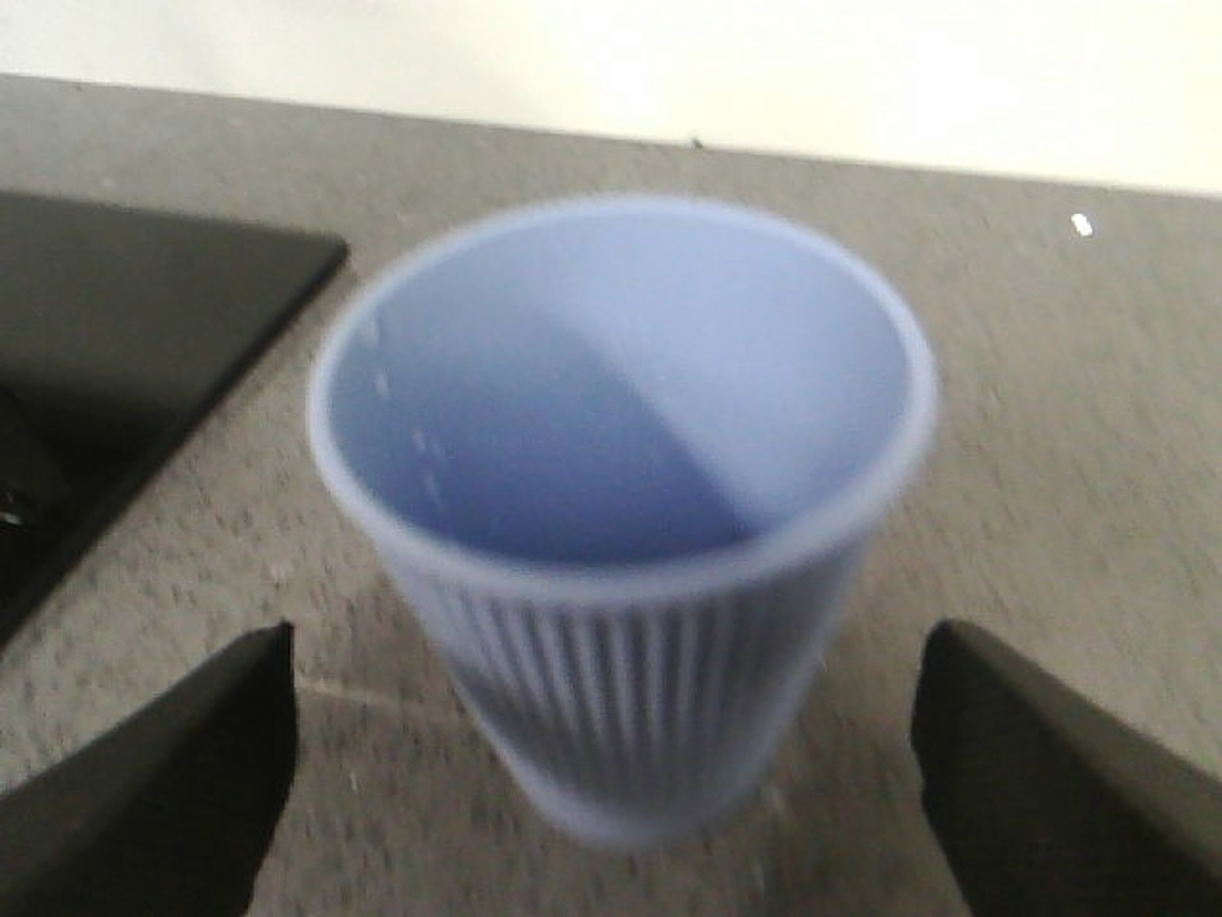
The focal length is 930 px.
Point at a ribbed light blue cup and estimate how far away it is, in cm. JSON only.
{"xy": [621, 428], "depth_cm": 17.3}
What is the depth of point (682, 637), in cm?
10.6
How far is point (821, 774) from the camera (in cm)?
19.3
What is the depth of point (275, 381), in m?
0.291
